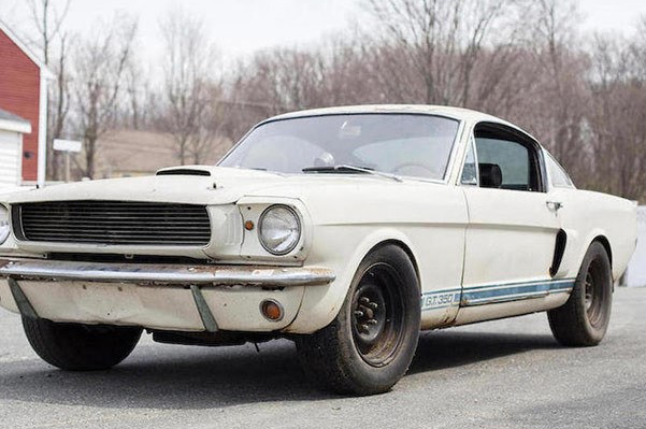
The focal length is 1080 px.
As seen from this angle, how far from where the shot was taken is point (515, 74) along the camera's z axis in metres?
37.1

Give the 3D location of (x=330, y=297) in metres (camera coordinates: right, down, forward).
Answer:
(0.03, 0.38, 4.92)

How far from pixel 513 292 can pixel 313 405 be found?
2.05 metres

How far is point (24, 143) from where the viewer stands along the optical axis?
35.3m

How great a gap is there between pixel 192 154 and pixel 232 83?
603 cm

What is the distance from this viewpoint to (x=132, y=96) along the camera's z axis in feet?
171

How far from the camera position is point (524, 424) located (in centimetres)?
455

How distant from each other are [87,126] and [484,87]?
2169 cm

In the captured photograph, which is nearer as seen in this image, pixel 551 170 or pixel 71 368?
pixel 71 368

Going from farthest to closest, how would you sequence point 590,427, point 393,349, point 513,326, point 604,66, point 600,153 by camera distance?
point 604,66, point 600,153, point 513,326, point 393,349, point 590,427

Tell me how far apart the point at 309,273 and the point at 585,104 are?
42114 mm

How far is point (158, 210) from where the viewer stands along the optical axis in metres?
5.02

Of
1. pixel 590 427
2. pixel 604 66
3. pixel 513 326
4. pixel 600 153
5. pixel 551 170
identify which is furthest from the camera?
pixel 604 66

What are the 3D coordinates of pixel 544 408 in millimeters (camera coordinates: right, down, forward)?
(1019, 891, 4977)

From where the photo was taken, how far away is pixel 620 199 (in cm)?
858

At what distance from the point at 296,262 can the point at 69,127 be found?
46932 millimetres

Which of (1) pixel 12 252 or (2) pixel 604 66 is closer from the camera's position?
(1) pixel 12 252

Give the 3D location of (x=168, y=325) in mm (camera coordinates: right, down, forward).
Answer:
(-719, 514, 5001)

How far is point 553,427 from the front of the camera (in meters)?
4.47

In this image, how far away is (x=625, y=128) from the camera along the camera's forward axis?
4330cm

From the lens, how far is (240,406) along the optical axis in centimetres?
499

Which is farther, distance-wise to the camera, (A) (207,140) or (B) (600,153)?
(A) (207,140)

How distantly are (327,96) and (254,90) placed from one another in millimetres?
7510
